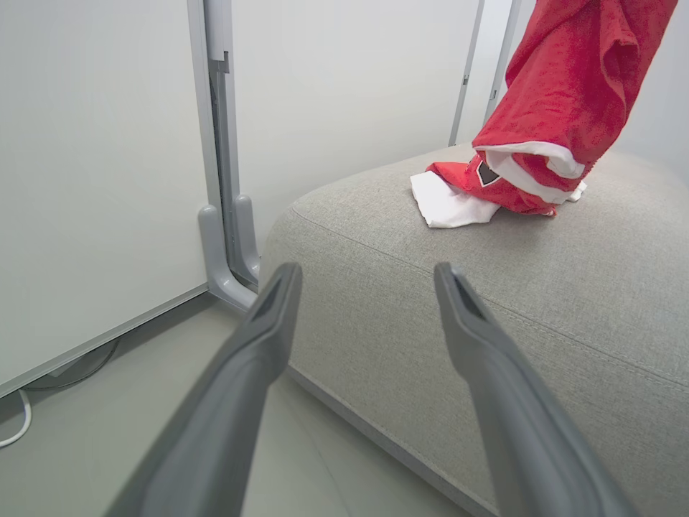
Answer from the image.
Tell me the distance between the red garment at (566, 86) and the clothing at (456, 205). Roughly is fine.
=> 171 mm.
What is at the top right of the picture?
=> It is a red and white piece of fabric that looks like a garment.
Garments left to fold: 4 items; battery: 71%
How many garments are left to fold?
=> There are 4 items left to fold.
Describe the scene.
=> A two-fingered gripper reaches toward a large, padded, fabric-covered seat. Some cloth is bunched on top and extends up out of view. White panels with grey frames stand behind and to the left, above a pale floor.
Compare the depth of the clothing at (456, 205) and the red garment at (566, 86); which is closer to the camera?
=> The red garment.
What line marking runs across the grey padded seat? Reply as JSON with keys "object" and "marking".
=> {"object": "grey padded seat", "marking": "stitched seam"}
